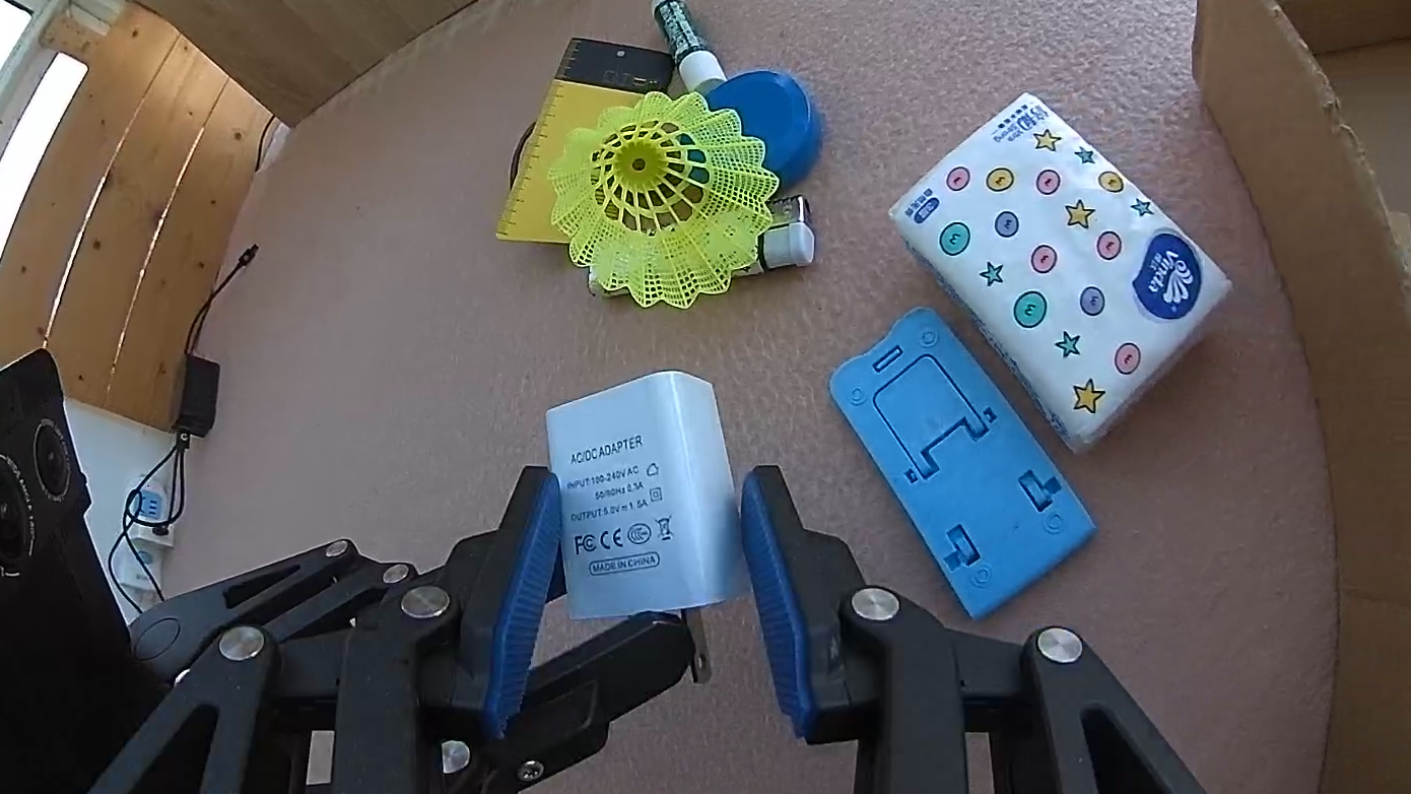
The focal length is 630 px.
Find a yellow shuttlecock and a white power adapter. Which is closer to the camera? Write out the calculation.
Yellow shuttlecock: at (664, 193), depth ≈ 21.7 cm
White power adapter: at (635, 454), depth ≈ 11.9 cm
Depths: 11.9 < 21.7
Closer to the camera: white power adapter
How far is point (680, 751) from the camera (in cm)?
15.6
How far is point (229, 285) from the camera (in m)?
0.554
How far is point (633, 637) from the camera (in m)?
0.100
